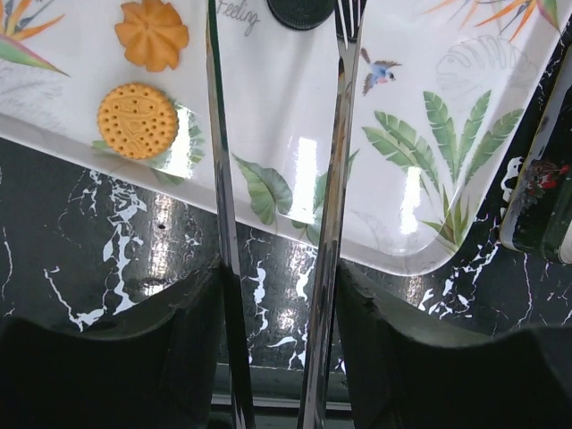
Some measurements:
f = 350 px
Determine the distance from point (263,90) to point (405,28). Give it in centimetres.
Somewhere around 10.8 cm.
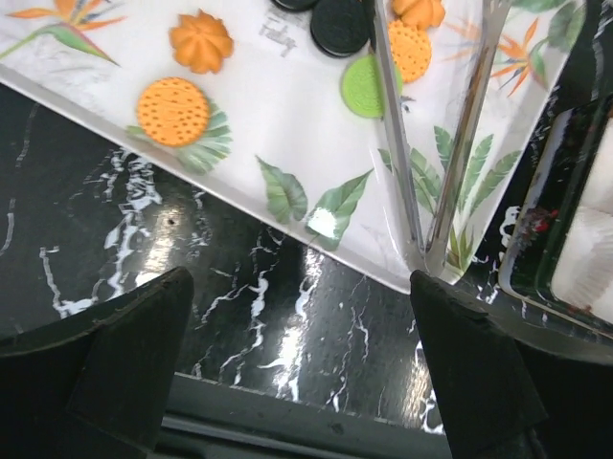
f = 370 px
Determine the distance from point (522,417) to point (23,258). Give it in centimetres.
Somewhere around 30.0 cm.
